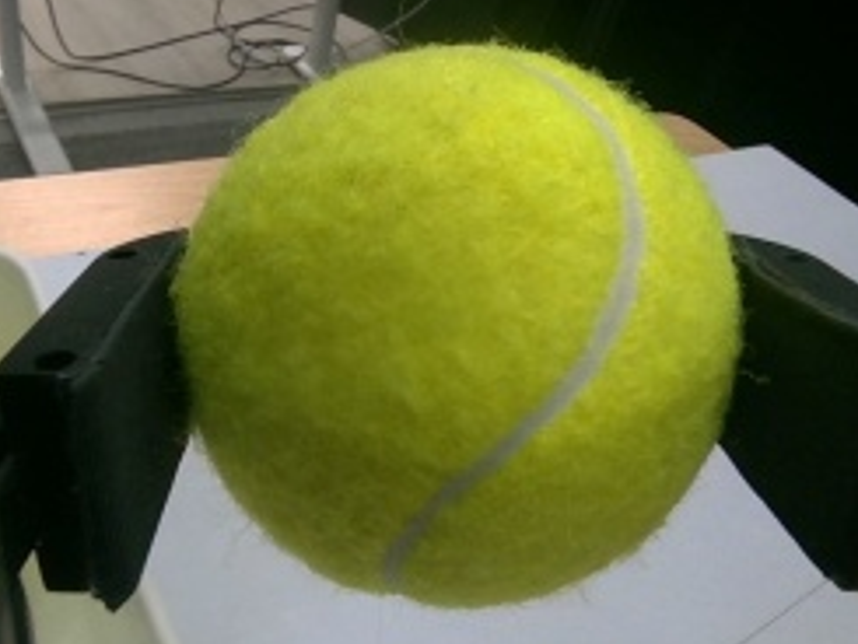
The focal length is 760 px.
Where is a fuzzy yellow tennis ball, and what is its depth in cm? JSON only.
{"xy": [457, 288], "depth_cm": 7.6}
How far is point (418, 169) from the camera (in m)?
0.08
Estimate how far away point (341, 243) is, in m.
0.08
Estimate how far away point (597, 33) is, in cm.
160.9
